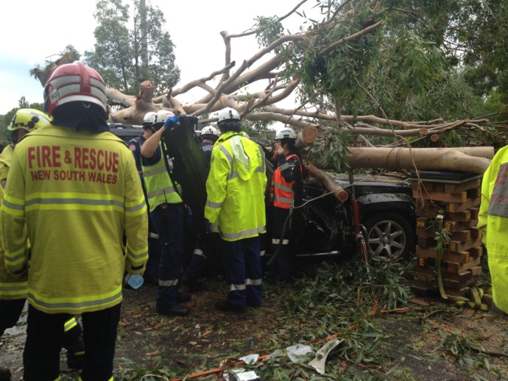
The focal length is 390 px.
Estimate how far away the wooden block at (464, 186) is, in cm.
418.4
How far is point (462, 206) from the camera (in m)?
4.199
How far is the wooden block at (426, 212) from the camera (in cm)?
435.9
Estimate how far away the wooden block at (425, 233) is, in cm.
437.9
